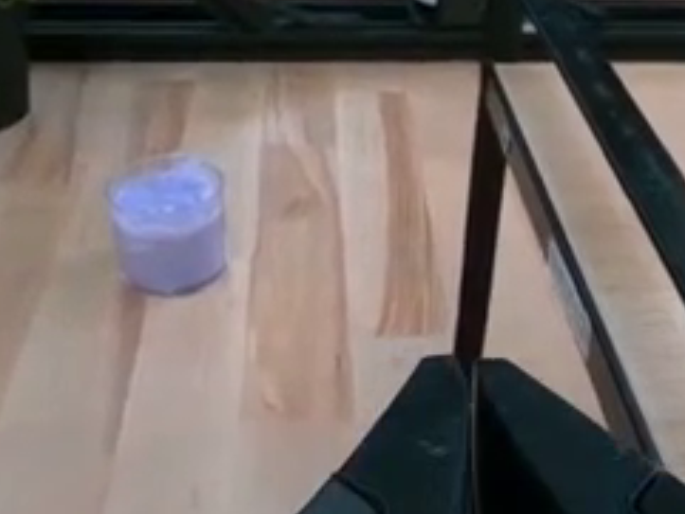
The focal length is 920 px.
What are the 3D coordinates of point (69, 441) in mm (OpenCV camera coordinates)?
(-98, 66, 342)

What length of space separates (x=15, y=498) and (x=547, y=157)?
8.49 inches

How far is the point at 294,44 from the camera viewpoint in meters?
0.608

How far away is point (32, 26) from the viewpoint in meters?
0.602

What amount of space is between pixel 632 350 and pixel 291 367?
224 mm

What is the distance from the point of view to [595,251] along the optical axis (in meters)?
0.189

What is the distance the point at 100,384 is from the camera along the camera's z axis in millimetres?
365

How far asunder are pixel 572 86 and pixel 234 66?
1.470 ft

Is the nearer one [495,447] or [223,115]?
[495,447]

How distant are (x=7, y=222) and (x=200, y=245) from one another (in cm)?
11.3

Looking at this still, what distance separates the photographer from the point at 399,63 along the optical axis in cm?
61.0

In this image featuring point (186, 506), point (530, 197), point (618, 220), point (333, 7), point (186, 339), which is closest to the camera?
point (618, 220)

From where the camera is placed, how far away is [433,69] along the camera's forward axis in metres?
0.607

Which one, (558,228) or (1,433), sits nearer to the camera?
(558,228)

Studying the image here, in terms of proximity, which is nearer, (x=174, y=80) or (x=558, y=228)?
(x=558, y=228)

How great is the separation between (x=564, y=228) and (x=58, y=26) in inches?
19.26

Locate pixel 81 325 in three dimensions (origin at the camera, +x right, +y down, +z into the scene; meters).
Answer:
(-0.108, 0.028, 0.396)

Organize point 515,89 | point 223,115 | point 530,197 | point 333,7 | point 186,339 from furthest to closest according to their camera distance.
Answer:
point 333,7
point 223,115
point 186,339
point 515,89
point 530,197

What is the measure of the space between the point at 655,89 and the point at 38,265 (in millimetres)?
290

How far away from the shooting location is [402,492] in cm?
7.3

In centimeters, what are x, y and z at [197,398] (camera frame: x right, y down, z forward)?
(-5.5, 5.4, 35.9)

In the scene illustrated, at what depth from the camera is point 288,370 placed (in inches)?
14.69

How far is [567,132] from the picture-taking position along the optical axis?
23.0 cm
